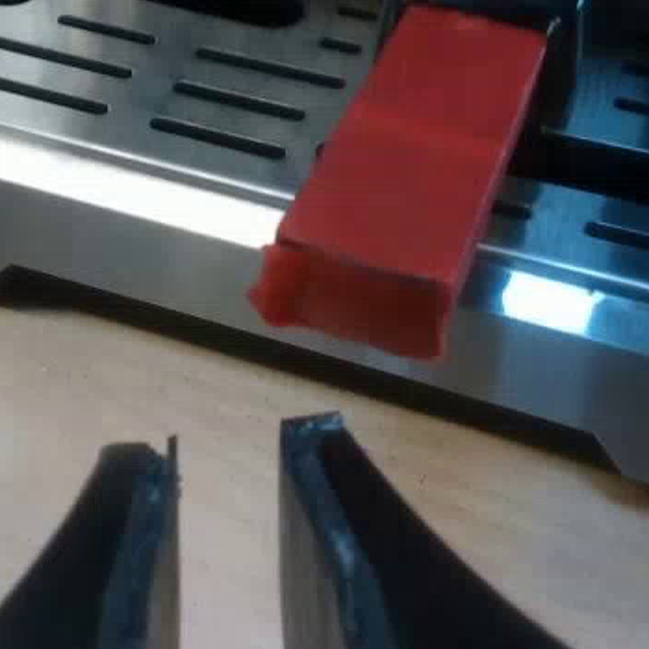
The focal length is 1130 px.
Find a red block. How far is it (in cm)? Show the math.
Pixel: (405, 191)
Endpoints: (331, 135), (494, 198)
Apparent span = √((494 - 331)² + (198 - 135)²) = 175 px
Physical span ≈ 2.1 cm
Distance from the camera = focal length × physical span / apparent span = 1130 × 2.1 / 175 = 13.6 cm
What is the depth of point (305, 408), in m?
0.300
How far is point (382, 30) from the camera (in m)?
0.161
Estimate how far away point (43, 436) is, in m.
0.296
